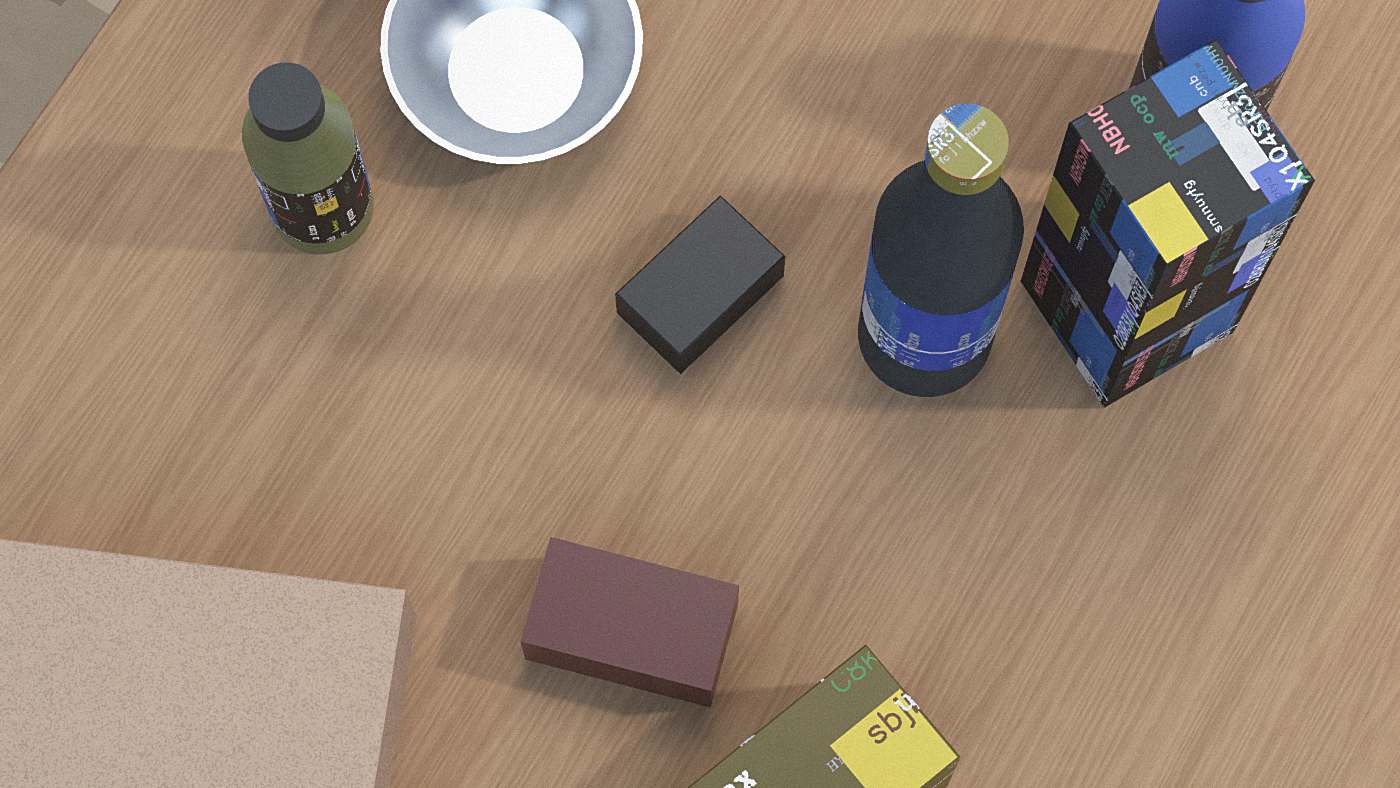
- the bottle at column 942, row 258 distance from lens (meters): 1.21
- camera depth of the block at column 630, row 622 (meters): 1.30
- the box at column 700, row 284 depth (from camera) (meters): 1.35
